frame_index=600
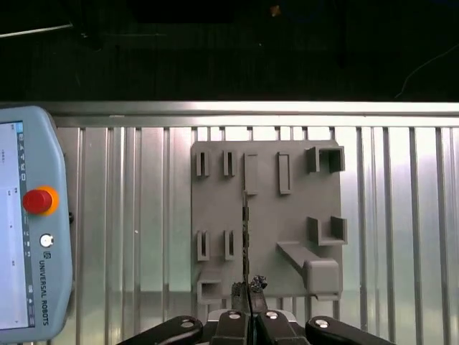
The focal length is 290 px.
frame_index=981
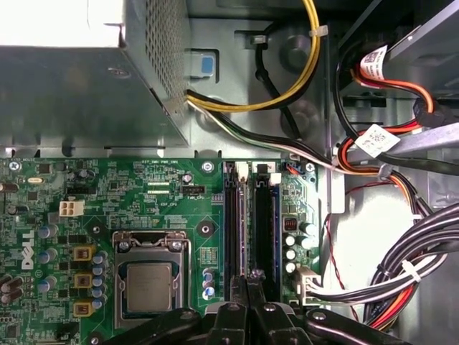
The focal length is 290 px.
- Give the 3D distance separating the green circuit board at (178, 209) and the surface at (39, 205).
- ~9.6 cm
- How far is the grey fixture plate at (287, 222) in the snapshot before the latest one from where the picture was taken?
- ~39.4 cm
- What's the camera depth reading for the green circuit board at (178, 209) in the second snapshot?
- ~19.8 cm
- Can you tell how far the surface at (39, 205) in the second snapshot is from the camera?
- ~19.4 cm
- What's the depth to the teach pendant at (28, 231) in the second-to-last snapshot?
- ~35.5 cm
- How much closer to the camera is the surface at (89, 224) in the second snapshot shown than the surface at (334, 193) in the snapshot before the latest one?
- 20.3 cm
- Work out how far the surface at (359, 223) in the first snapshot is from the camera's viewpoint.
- ~40.3 cm
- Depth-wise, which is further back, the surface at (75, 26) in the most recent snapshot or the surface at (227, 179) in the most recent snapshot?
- the surface at (227, 179) in the most recent snapshot
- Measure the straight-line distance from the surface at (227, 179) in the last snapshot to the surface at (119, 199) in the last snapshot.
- ~7.6 cm
